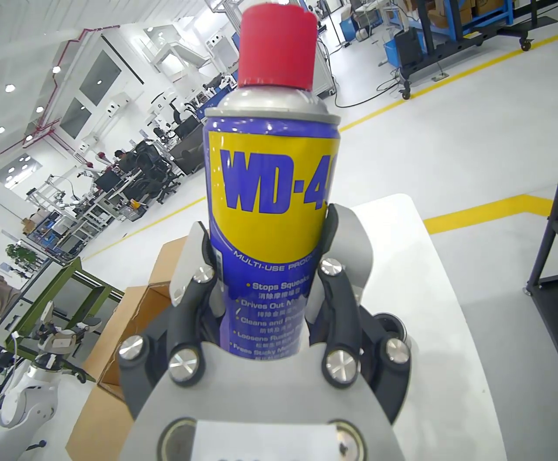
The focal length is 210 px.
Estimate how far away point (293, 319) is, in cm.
10.7
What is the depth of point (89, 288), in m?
1.616
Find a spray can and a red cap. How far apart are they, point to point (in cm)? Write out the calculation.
Spray can: pixel (270, 138), depth ≈ 7.1 cm
Red cap: pixel (277, 36), depth ≈ 7.1 cm
Gap in the image plane ≈ 3.9 cm
Depth gap = 7.1 - 7.1 = 0.0 cm
Straight-line distance = sqrt(gap in the image plane^2 + depth gap^2) = sqrt(3.9^2 + 0.0^2) = 3.9 cm
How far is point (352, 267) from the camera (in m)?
0.084
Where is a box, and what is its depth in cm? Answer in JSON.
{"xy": [103, 424], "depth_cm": 31.7}
